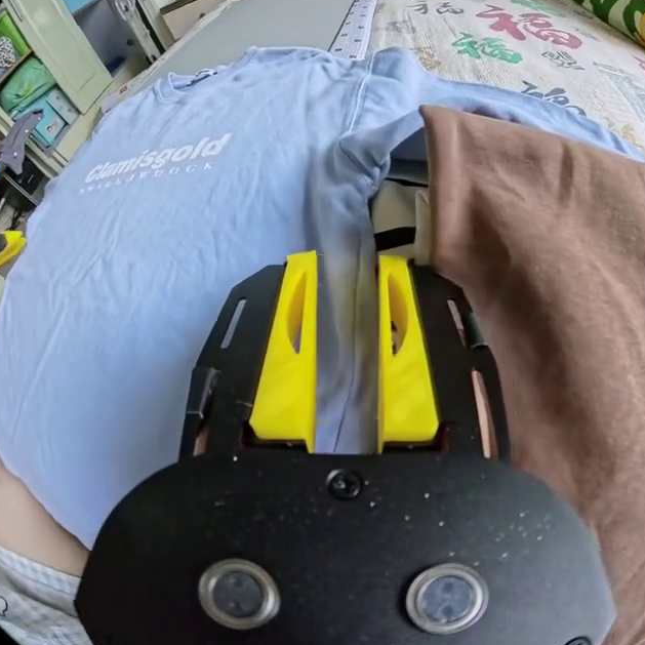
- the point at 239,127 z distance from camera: 16.5 inches
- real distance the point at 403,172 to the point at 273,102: 12.3 inches
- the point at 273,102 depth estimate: 16.6 inches
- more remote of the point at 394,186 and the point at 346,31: the point at 346,31
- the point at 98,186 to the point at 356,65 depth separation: 3.6 inches
